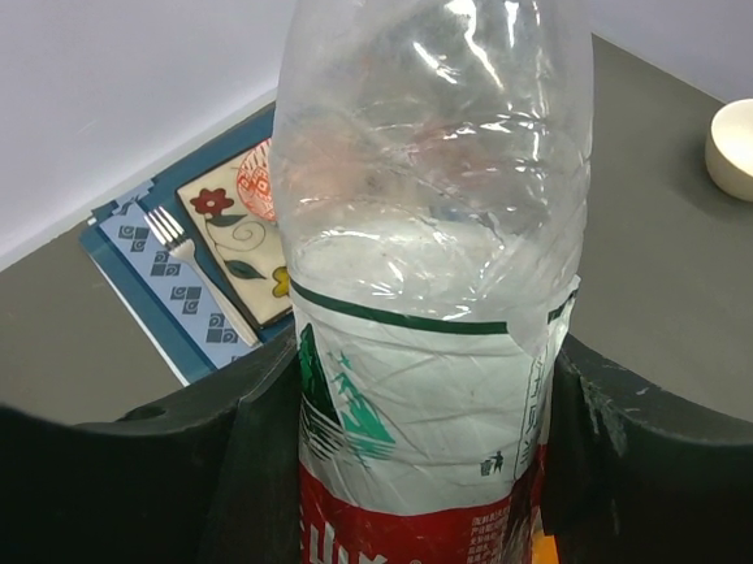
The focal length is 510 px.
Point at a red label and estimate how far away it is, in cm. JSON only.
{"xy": [403, 532], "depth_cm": 8.5}
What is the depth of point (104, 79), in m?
0.532
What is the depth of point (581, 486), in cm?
8.3
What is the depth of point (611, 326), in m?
0.480
